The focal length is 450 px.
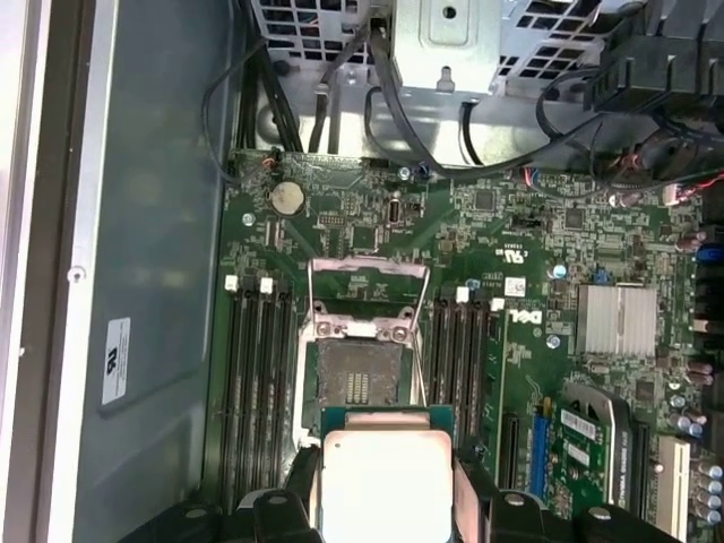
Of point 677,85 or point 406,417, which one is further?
point 677,85

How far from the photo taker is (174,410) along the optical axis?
8.94 inches

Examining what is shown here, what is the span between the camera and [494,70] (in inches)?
7.96

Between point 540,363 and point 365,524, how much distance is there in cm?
17.7

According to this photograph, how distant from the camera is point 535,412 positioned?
28.0cm

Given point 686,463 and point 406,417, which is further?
point 686,463

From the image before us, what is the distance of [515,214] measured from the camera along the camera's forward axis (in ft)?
0.93

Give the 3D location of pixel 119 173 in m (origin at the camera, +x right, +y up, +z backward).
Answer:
(-0.084, 0.036, -0.154)

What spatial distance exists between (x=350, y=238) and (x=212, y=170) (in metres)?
0.09

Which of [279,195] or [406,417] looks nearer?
[406,417]

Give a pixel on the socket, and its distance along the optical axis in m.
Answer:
(356, 379), 0.274 m

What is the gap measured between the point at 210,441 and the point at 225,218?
137 mm

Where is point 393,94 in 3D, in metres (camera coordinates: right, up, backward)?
(0.016, 0.087, -0.213)

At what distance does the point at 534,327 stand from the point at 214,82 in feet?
0.79

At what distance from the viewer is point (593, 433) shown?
0.22 meters

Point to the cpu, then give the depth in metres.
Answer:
[385, 481], 0.146 metres

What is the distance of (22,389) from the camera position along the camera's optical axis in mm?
123

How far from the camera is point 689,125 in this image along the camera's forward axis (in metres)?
0.25

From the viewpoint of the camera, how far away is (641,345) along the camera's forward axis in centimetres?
27.1
